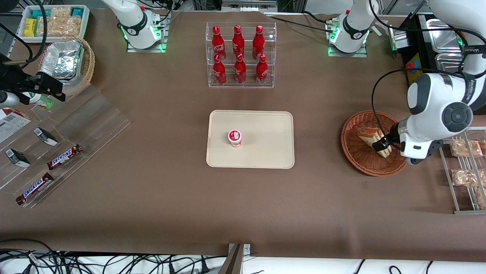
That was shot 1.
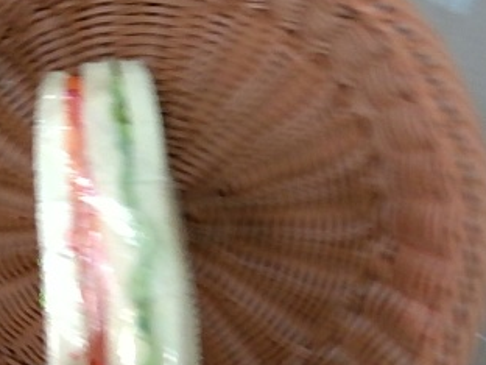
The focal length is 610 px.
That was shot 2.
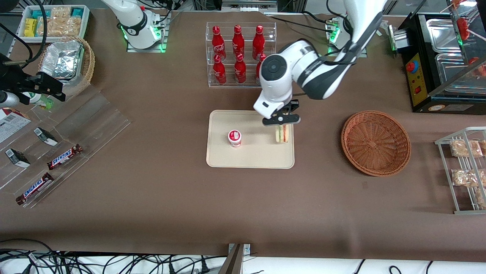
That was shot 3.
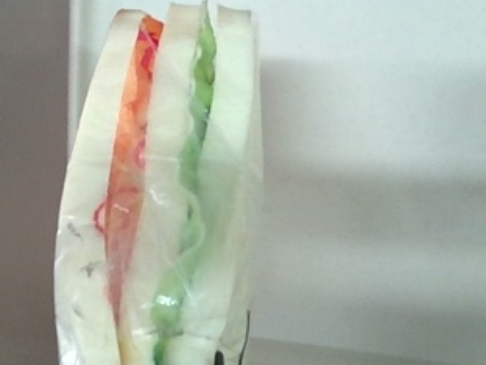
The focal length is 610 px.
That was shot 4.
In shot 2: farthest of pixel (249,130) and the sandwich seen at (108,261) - pixel (249,130)
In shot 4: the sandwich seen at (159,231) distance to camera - 12.8 cm
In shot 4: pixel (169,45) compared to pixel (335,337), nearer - pixel (169,45)
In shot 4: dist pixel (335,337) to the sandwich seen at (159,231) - 19.6 cm
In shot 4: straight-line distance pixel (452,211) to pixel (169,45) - 17.9 cm
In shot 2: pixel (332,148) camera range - 28.6 cm
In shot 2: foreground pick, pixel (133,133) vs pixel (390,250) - pixel (133,133)
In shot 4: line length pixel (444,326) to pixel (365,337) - 3.7 cm
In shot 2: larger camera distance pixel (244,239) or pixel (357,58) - pixel (244,239)
